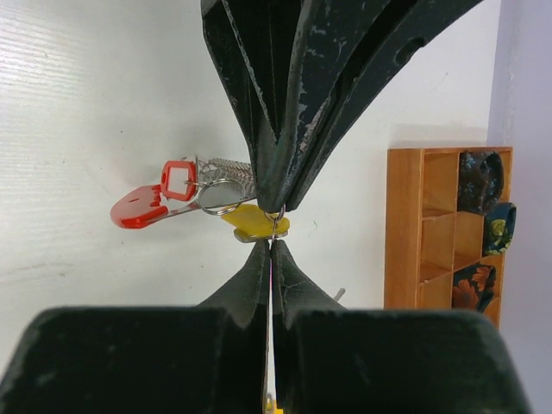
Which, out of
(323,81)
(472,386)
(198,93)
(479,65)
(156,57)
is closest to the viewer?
(472,386)

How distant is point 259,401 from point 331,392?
0.05 meters

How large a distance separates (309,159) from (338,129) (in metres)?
0.01

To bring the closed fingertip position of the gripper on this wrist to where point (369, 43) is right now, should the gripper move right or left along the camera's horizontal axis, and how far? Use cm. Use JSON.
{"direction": "right", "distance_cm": 2.6}

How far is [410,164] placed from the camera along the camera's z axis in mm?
403

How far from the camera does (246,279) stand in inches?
3.81

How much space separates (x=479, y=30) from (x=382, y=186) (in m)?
0.32

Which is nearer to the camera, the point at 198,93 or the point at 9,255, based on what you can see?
the point at 9,255

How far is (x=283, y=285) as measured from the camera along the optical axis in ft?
0.30

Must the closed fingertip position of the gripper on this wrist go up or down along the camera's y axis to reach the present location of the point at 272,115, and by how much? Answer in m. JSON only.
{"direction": "up", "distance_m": 0.049}

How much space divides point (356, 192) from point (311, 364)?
1.268 feet

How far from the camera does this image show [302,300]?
8.2 cm

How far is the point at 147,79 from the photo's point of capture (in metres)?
0.26

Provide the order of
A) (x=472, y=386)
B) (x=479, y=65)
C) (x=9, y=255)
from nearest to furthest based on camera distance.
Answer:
(x=472, y=386), (x=9, y=255), (x=479, y=65)

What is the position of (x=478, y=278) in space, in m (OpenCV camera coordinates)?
(0.283, 0.098, 0.468)

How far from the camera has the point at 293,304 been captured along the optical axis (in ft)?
0.26

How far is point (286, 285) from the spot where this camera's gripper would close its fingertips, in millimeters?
58

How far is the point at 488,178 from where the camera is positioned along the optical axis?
0.46 metres

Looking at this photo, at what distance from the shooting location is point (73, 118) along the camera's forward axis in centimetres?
23.3

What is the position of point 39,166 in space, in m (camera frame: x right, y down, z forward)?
(-0.160, -0.029, 0.225)

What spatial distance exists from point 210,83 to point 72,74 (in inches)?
4.05

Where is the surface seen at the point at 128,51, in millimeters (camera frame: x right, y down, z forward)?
(-109, -116, 247)

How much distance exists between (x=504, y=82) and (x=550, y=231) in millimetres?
259

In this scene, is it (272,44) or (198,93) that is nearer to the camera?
(272,44)

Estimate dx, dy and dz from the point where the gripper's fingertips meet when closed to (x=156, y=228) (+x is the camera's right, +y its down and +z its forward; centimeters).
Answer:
(-9.6, 0.0, 12.5)

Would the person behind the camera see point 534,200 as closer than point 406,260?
No

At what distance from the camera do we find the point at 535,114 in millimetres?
537
